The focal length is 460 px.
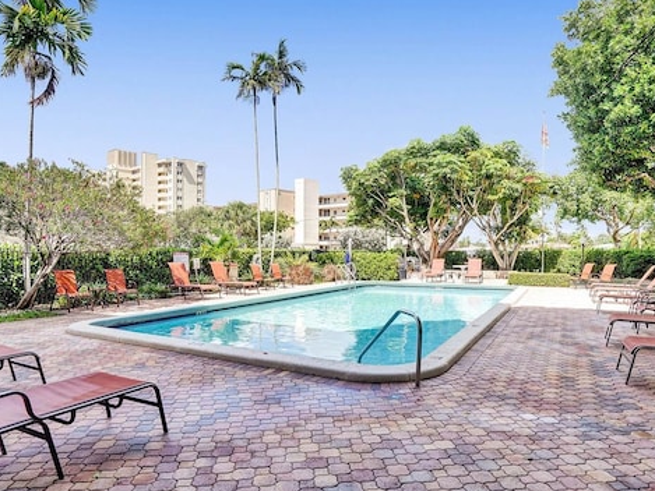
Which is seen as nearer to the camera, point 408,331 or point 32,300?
point 408,331

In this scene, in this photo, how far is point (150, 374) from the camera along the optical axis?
5395 mm

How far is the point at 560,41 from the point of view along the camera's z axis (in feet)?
54.3

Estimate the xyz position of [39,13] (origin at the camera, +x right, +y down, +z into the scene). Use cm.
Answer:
(-671, -544, 1118)

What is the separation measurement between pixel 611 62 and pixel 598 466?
14.8m

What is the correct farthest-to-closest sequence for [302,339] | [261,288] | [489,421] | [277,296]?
[261,288], [277,296], [302,339], [489,421]

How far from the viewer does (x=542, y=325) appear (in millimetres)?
8936

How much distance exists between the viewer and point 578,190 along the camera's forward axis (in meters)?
28.2

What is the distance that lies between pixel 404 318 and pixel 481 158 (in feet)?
49.7

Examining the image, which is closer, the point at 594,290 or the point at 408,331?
the point at 408,331

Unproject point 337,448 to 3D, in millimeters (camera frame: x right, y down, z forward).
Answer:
(75, 1454, 3277)

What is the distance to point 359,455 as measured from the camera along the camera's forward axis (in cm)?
315

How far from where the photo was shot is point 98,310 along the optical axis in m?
11.2

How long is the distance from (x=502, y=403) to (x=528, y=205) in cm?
2240

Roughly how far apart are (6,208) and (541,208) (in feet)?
80.3

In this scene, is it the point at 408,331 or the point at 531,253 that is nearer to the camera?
the point at 408,331

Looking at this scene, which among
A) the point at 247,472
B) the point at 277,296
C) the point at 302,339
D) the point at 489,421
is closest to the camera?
the point at 247,472

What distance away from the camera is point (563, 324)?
9.05 m

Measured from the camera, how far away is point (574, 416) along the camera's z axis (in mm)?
3882

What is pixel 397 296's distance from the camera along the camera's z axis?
1717 cm

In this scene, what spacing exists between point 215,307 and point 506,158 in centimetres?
1899

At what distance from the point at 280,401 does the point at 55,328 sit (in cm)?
613

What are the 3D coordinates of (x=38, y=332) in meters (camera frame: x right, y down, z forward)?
(-4.96, 1.51, 8.17)
